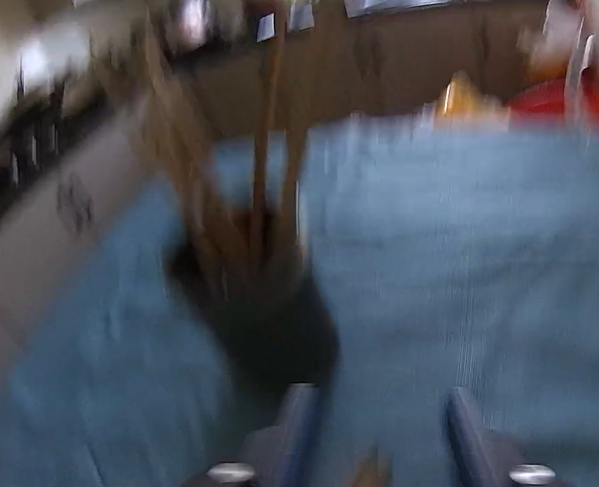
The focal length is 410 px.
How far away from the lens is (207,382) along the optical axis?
27.7 cm

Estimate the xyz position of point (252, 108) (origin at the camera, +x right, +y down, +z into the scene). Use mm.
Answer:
(-206, -543, 1587)

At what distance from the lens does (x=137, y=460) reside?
242 mm

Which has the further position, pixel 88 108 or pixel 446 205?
pixel 88 108

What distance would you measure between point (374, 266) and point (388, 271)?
1.4 cm

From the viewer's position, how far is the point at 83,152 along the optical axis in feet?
3.687

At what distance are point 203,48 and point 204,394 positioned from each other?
165.1cm

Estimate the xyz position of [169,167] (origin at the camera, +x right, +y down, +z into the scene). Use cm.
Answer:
(-7.6, -4.5, 22.7)

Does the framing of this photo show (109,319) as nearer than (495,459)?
No

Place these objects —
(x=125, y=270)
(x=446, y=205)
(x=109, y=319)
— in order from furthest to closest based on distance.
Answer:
(x=125, y=270), (x=109, y=319), (x=446, y=205)

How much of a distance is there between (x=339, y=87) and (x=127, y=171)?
0.792 meters

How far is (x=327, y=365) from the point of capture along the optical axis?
0.242m

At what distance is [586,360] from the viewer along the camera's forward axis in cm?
18.8

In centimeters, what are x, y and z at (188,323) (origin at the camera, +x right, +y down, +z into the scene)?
(-9.6, 6.5, 33.2)

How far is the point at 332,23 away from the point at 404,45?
1247 millimetres

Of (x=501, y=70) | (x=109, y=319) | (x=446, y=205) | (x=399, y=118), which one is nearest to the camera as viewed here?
(x=446, y=205)

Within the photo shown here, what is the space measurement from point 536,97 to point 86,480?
3.154 feet

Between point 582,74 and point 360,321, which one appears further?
point 582,74

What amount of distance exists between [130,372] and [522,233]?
13.37 inches

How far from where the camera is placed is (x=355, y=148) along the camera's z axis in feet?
1.585

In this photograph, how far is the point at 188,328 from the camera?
32.8 centimetres

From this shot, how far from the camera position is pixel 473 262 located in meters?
0.279

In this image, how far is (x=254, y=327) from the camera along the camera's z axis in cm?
20.1
